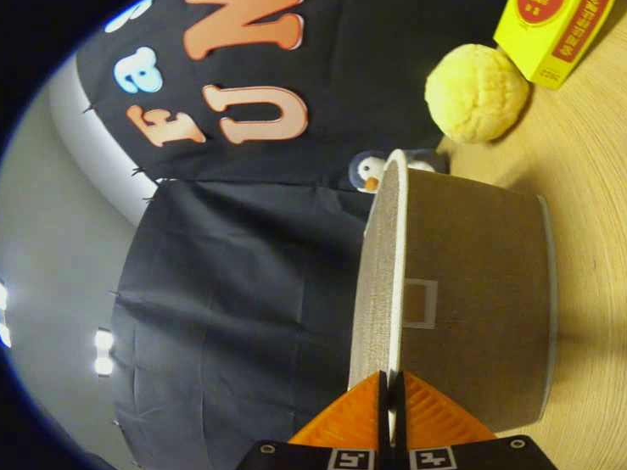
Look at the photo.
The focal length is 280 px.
Operator: how far away is the small penguin toy near (370, 170) from the camera in this shot
(in inches) Number only.
Robot: 21.2
Operator: What distance separates the wooden table near (621, 197) from the camera? (in inches) Number only.
Robot: 4.3
Operator: Does the point at (294, 349) lie beyond 62 inches of the camera? Return a boolean.
Robot: False
